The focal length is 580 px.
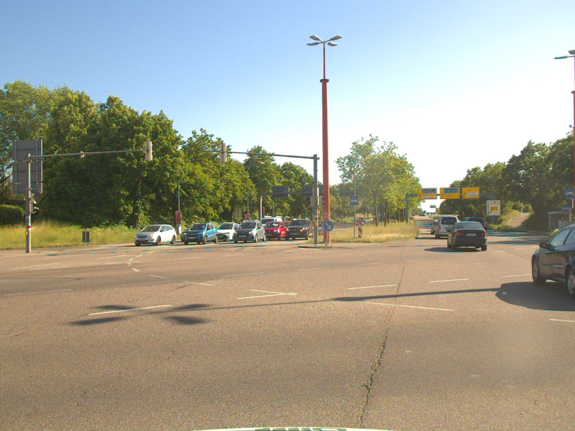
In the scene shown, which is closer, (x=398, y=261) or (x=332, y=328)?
(x=332, y=328)

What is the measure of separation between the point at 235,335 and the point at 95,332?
6.15ft

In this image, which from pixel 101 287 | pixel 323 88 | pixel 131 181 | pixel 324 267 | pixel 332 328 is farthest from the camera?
pixel 131 181

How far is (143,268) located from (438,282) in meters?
9.45

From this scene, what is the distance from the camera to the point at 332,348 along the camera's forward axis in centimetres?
687

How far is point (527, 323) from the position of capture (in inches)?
332

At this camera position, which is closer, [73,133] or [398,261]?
[398,261]

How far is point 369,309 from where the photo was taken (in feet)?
31.5

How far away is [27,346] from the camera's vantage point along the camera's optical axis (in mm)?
6752

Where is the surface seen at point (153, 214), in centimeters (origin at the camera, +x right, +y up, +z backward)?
(-1521, 6, -6566)

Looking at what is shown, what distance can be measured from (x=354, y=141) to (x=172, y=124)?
23.5 meters

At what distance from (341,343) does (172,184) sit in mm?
60826

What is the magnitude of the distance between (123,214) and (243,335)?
53.3m

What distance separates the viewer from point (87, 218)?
2165 inches

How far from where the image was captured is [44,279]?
15.1m

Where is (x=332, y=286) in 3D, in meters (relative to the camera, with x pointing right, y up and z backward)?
(1.02, -1.52, -13.05)

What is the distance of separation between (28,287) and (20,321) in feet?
17.5

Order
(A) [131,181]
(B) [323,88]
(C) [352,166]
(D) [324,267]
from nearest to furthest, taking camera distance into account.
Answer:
(D) [324,267]
(B) [323,88]
(A) [131,181]
(C) [352,166]

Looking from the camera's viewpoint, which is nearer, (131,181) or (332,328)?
(332,328)

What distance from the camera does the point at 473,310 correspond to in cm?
962

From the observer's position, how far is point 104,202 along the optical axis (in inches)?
2228

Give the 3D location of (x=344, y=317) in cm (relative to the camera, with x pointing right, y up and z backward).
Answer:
(87, -148, -888)

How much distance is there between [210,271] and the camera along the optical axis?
55.2ft
